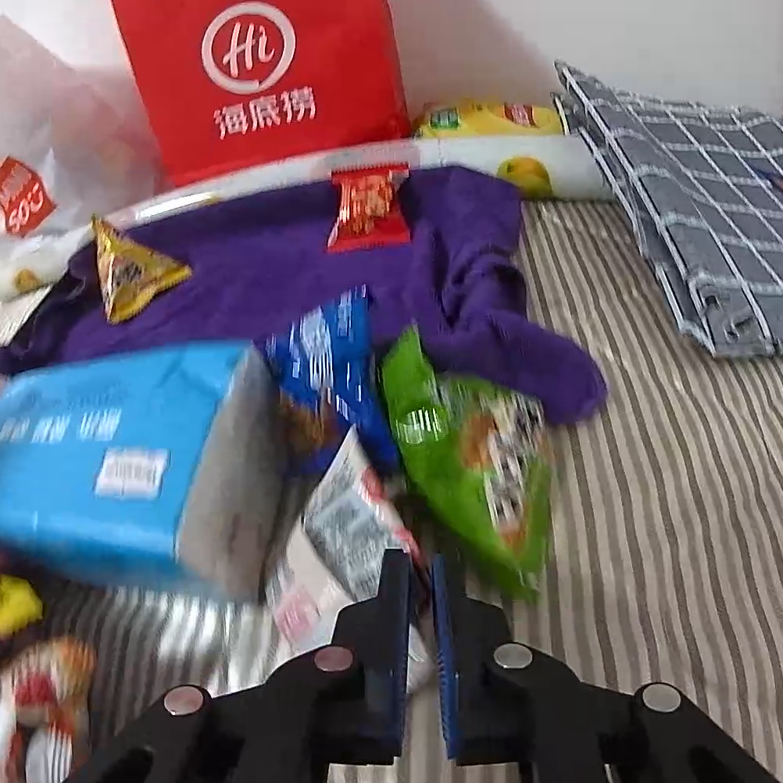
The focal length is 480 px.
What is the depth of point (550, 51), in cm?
35.6
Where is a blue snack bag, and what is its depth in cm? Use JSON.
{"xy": [318, 362], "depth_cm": 15.8}
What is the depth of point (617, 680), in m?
0.13
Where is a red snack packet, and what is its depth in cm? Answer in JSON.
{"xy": [370, 221], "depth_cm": 29.7}
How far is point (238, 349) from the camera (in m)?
0.16
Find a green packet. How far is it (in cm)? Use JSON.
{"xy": [470, 439], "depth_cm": 14.6}
